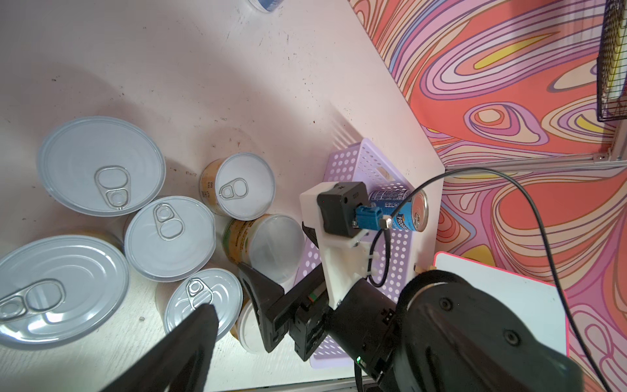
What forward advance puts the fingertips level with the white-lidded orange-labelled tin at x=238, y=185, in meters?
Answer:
0.16 meters or so.
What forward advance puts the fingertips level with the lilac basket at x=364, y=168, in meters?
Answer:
0.37 meters or so.
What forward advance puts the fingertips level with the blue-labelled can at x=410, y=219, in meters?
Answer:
0.31 meters or so.
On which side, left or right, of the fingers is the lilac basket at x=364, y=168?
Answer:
That's right.
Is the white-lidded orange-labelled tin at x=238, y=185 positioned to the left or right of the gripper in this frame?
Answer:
I'm going with left.
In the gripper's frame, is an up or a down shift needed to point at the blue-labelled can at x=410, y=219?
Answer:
Move the gripper down.
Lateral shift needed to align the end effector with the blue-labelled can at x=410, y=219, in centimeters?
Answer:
I'd say 20 centimeters to the right.
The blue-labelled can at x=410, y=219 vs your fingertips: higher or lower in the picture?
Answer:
In the picture, the blue-labelled can at x=410, y=219 appears higher than the fingertips.
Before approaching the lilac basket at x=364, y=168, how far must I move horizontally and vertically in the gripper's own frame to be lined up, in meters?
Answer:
Move 0.11 meters to the right and 0.08 meters down.
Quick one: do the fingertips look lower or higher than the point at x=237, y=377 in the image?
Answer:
The fingertips are higher in the image.
